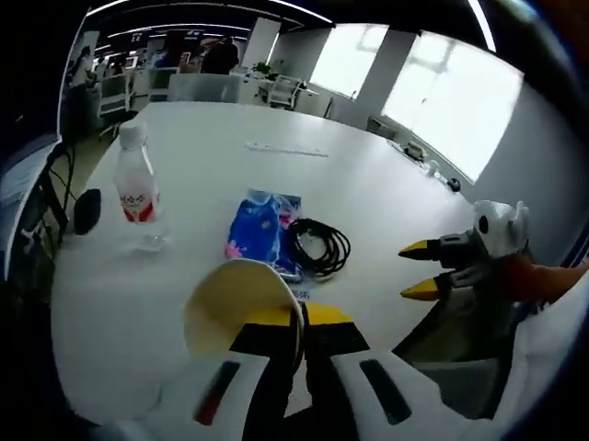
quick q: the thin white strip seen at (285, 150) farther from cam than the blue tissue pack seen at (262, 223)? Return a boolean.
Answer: true
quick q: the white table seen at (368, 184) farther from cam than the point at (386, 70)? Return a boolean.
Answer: false
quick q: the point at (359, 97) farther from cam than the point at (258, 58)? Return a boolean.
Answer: false
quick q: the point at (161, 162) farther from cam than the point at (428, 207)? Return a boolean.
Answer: false
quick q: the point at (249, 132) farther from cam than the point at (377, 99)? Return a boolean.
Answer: false
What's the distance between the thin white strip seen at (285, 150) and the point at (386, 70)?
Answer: 3.108 meters or so.
